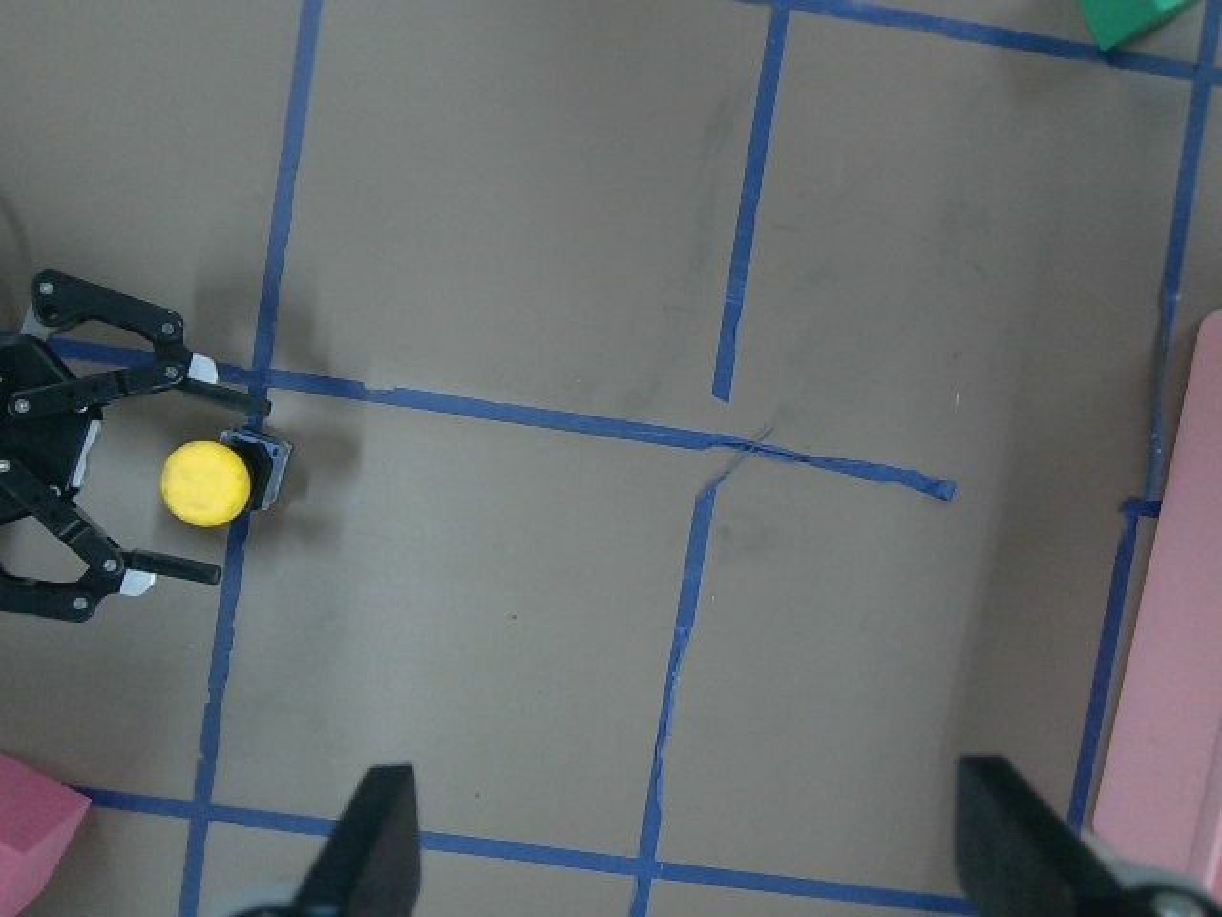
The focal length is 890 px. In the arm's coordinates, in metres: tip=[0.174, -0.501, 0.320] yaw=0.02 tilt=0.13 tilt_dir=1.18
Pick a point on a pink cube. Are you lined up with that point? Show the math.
Pink cube: at (41, 810)
Where the gripper would land: (613, 575)
Gap right in the picture ≈ -0.293 m
Gap up in the picture ≈ -0.110 m
Picture right, in the arm's axes = (cos(yaw), sin(yaw)) = (cos(0.02), sin(0.02)) = (1.000, 0.020)
Picture up, in the arm's axes = (-sin(yaw), cos(yaw)) = (-0.020, 1.000)
Move = gap right × picture right + gap up × picture up = -0.293 × (1.000, 0.020) + (-0.110) × (-0.020, 1.000) = (-0.291, -0.116) m
New position = tip + move = (0.174, -0.501) + (-0.291, -0.116) = (-0.117, -0.617) m
Length of the move = √((-0.291)² + (-0.116)²) = 0.313 m
Lined up (within 0.02 m)? 0.313 ≥ 0.02, so no
